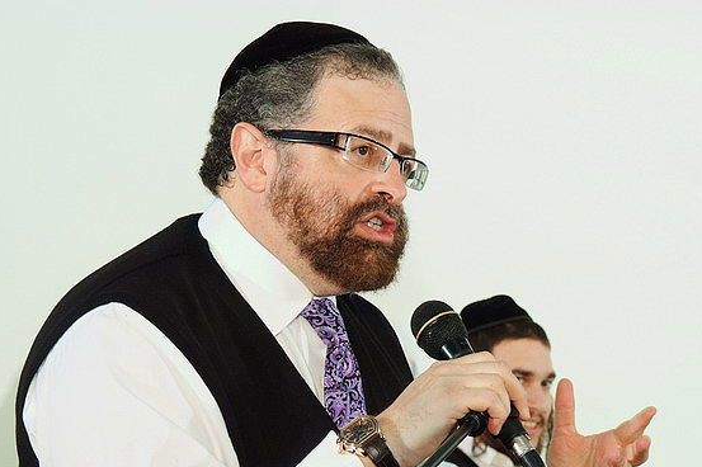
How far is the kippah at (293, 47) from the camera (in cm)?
184.0
